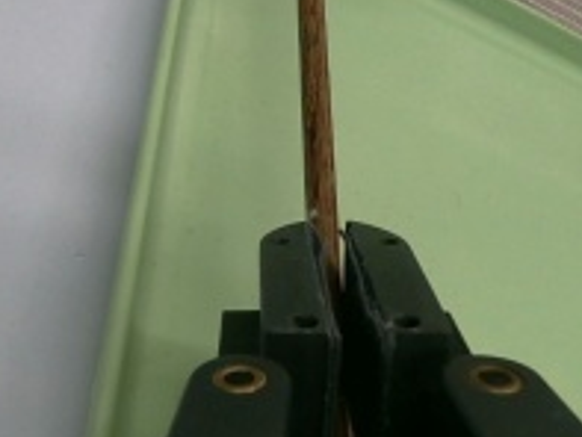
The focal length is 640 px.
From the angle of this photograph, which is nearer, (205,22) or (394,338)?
(394,338)

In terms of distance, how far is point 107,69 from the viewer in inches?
6.04

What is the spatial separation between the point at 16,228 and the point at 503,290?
0.417ft

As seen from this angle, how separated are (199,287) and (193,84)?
0.06m

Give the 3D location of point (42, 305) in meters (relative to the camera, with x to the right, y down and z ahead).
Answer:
(-0.045, 0.016, 0.114)

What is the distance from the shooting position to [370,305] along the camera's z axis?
84mm

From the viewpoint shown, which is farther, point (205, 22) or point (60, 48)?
point (205, 22)

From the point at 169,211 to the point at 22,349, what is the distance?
4.3 centimetres

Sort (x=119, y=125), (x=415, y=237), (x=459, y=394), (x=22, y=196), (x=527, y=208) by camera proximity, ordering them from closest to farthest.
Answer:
(x=459, y=394) → (x=22, y=196) → (x=119, y=125) → (x=415, y=237) → (x=527, y=208)

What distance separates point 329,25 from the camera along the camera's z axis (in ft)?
0.68

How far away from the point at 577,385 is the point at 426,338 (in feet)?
0.39

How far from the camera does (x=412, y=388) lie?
0.255 ft

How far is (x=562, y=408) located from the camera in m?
0.07

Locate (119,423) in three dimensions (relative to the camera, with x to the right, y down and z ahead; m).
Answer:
(-0.029, 0.035, 0.108)

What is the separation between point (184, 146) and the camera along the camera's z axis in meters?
0.15

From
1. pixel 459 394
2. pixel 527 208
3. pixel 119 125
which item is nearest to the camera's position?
pixel 459 394

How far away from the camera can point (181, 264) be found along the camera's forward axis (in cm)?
13.2

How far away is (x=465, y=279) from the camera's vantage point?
0.17 metres

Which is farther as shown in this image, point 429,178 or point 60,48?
point 429,178

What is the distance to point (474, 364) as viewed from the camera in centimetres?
7.5

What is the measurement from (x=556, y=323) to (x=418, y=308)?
0.12 metres

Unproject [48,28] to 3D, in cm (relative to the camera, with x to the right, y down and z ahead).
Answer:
(-5.8, -4.5, 15.1)
